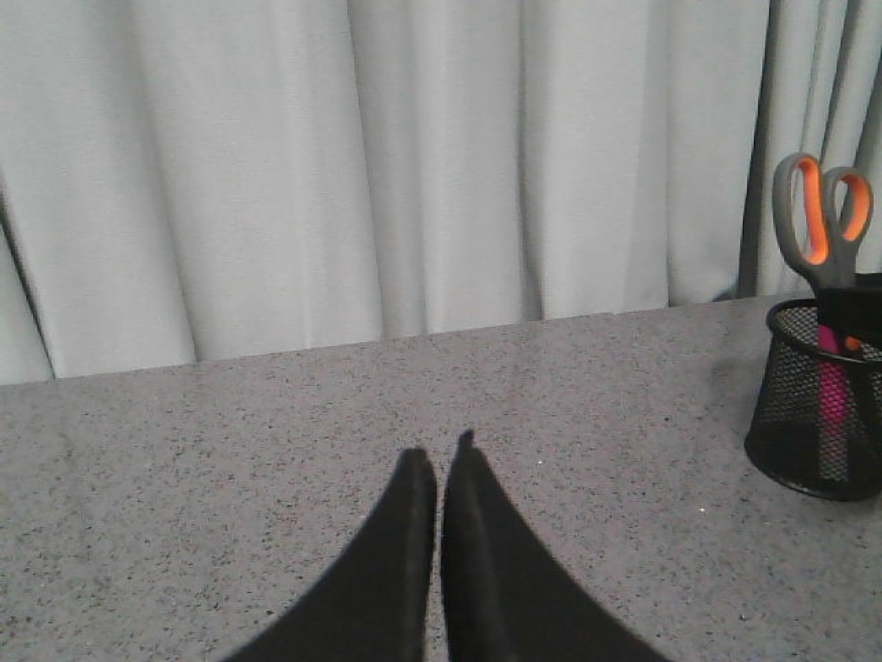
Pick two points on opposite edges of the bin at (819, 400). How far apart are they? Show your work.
True size ≈ 12.3 cm
Edge pixels: (813, 299), (813, 494)
Size in pixels = 494 − 299 = 195 px
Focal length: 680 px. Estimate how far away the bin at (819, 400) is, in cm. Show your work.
Distance from the camera = focal length × true size ÷ size in pixels = 680 × 12.3 ÷ 195 = 42.9 cm
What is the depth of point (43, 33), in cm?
44.1
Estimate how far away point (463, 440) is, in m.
0.45
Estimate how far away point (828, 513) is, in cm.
39.9
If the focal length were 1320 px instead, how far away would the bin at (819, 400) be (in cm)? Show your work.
Distance from the camera = focal length × true size ÷ size in pixels = 1320 × 12.3 ÷ 195 = 83.3 cm
